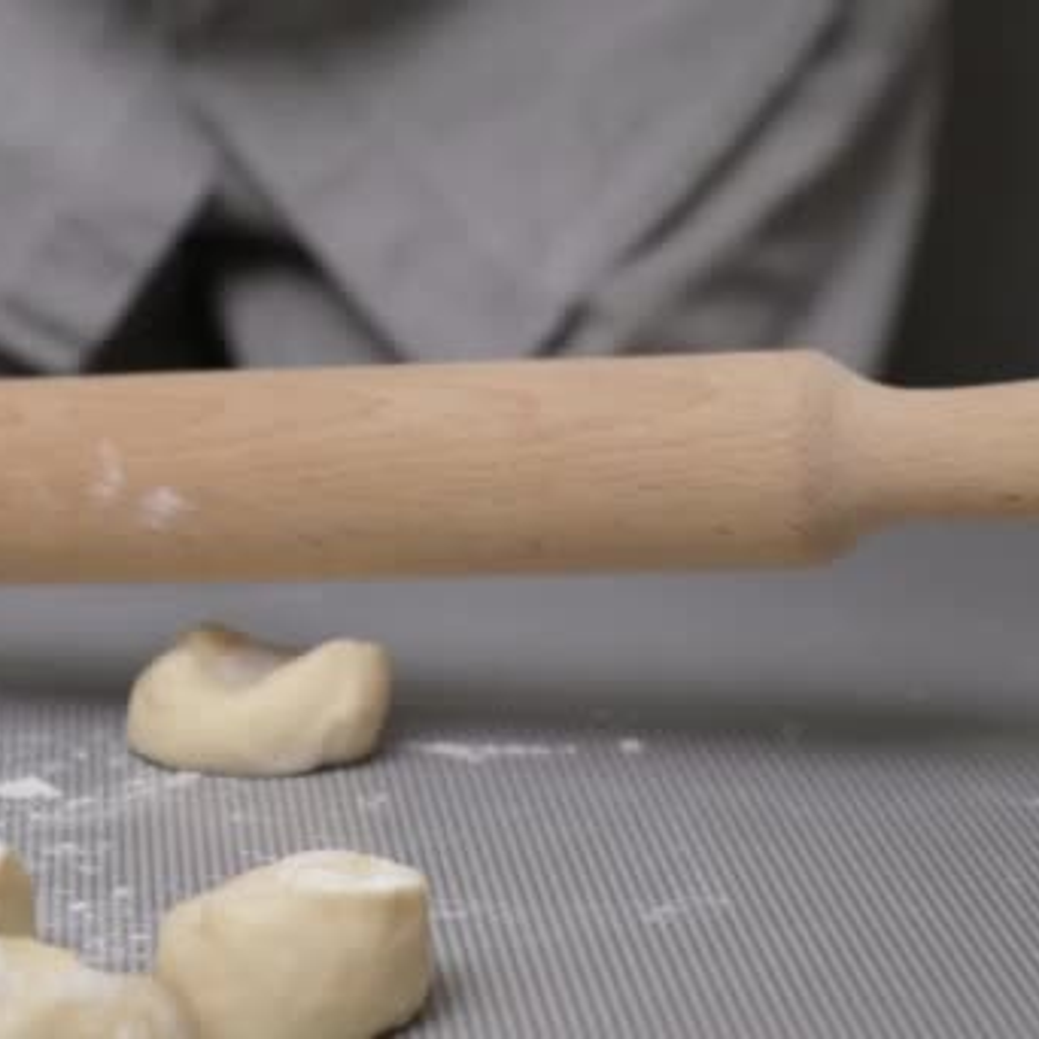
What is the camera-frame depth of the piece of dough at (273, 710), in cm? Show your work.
Edge pixels: (130, 692), (388, 717)
Actual size across the line of sight ~ 6.0 cm
Size in pixels = sqrt((388 - 130)**2 + (717 - 692)**2) = 259 px
Focal length ~ 4230 px
Distance from the camera = focal length * actual size / size in pixels = 4230 * 6.0 / 259 = 98.0 cm
